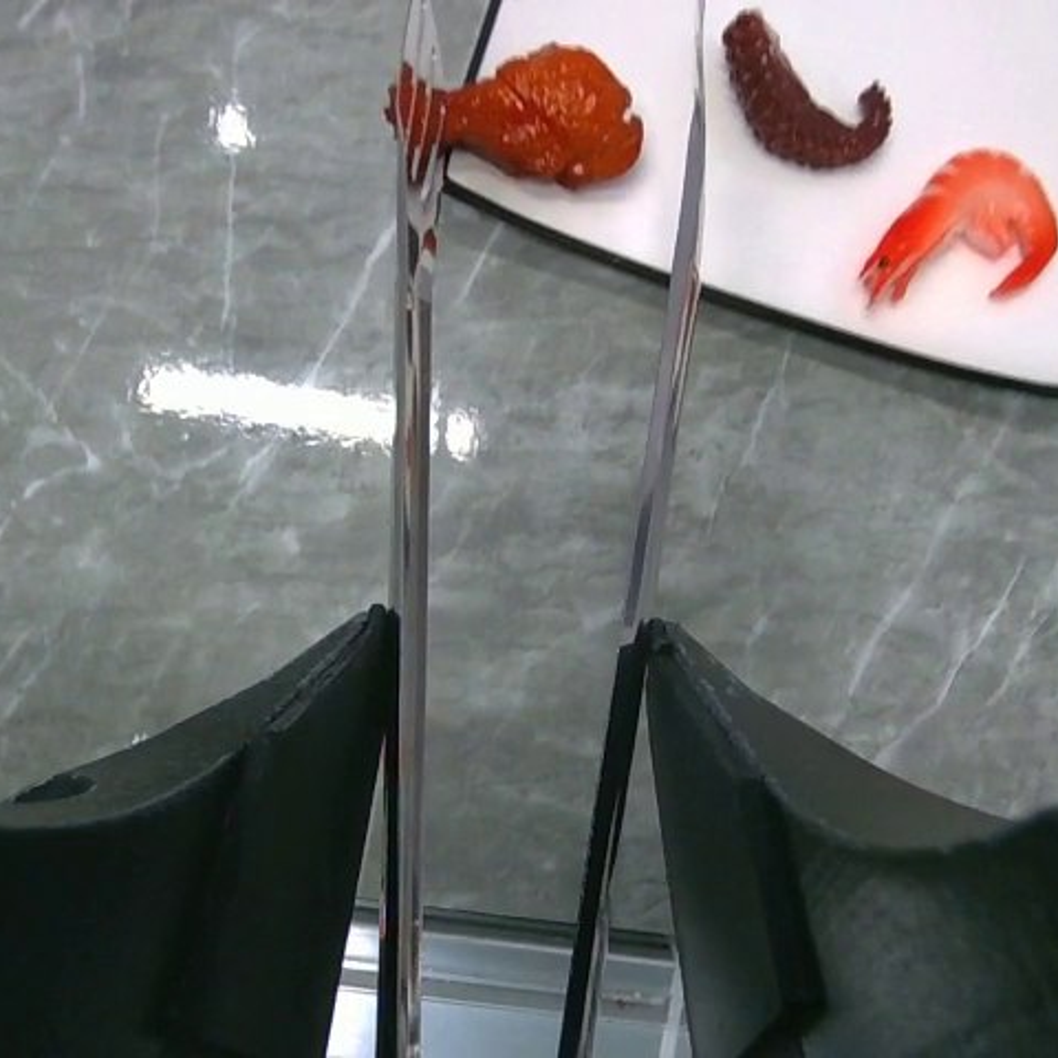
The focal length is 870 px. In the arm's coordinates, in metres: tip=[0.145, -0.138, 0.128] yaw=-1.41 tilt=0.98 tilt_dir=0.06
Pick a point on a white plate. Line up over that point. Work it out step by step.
White plate: at (1032, 78)
Where the gripper would land: (478, 625)
Error right in the image ≈ 0.180 m
Error up in the image ≈ 0.183 m
Image right, in the arm's axes = (cos(yaw), sin(yaw)) = (cos(-1.41), sin(-1.41)) = (0.160, -0.987)
Image up, in the arm's axes = (-sin(yaw), cos(yaw)) = (0.987, 0.160)
Move = error right × image right + error up × image up = 0.180 × (0.160, -0.987) + 0.183 × (0.987, 0.160) = (0.209, -0.148) m
New position = tip + move = (0.145, -0.138) + (0.209, -0.148) = (0.354, -0.286) m
Distance to move = √(0.209² + (-0.148)²) = 0.256 m
Lined up already (within 0.02 m)? 0.256 ≥ 0.02, so no
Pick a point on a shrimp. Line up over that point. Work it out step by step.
Shrimp: at (984, 197)
Where the gripper would land: (478, 625)
Error right in the image ≈ 0.156 m
Error up in the image ≈ 0.136 m
Image right, in the arm's axes = (cos(yaw), sin(yaw)) = (cos(-1.41), sin(-1.41)) = (0.160, -0.987)
Image up, in the arm's axes = (-sin(yaw), cos(yaw)) = (0.987, 0.160)
Move = error right × image right + error up × image up = 0.156 × (0.160, -0.987) + 0.136 × (0.987, 0.160) = (0.159, -0.132) m
New position = tip + move = (0.145, -0.138) + (0.159, -0.132) = (0.304, -0.270) m
Distance to move = √(0.159² + (-0.132)²) = 0.207 m
Lined up already (within 0.02 m)? 0.207 ≥ 0.02, so no
